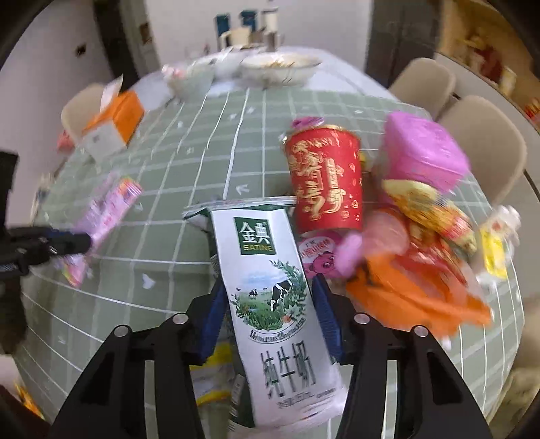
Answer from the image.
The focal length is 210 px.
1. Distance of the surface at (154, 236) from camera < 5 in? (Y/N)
N
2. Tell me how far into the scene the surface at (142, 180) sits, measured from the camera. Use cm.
24.6 cm
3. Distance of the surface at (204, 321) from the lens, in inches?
2.9 in
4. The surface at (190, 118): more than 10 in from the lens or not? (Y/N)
Y
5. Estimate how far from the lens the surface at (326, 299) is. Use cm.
8.9 cm
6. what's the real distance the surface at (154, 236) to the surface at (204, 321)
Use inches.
6.3 in
